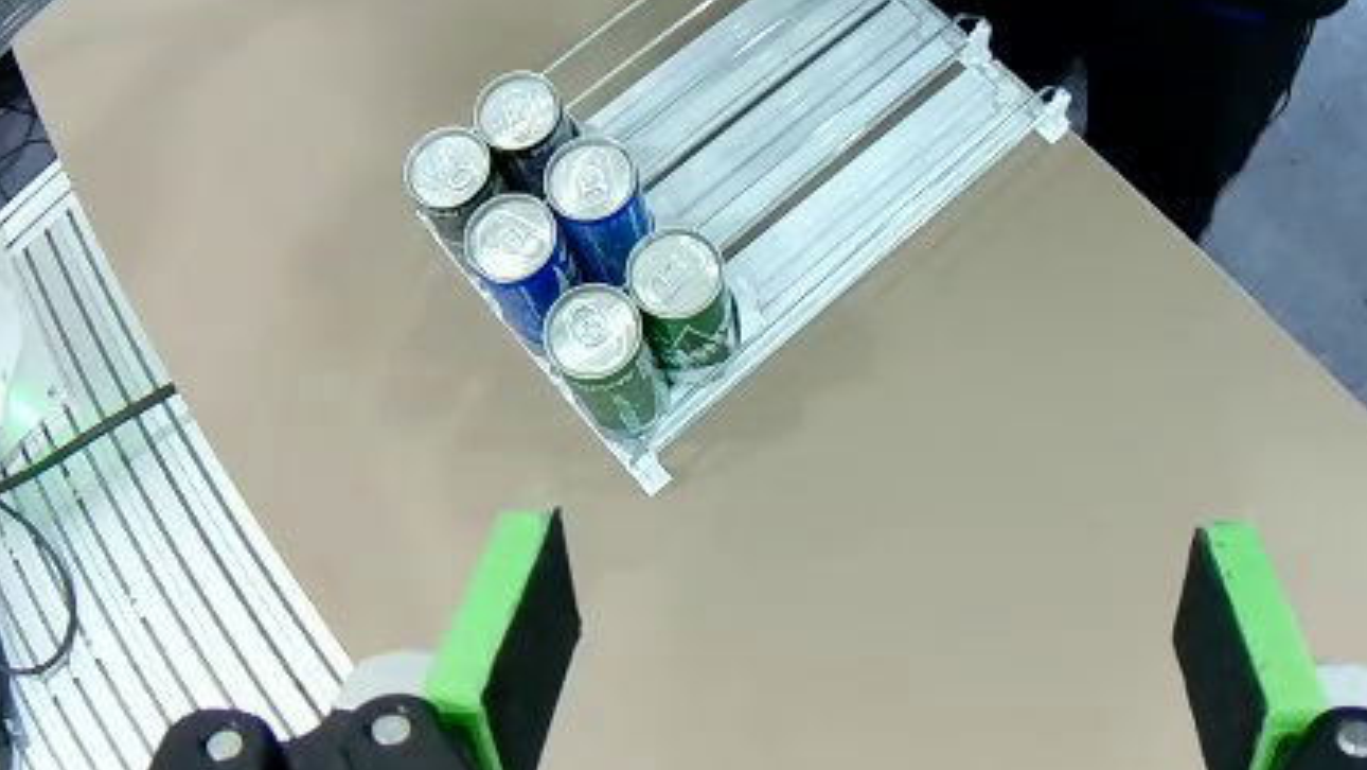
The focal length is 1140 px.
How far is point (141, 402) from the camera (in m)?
0.787
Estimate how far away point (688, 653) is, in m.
0.646
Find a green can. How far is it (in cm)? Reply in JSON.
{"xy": [678, 284], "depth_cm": 59.1}
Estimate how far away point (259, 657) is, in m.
0.747
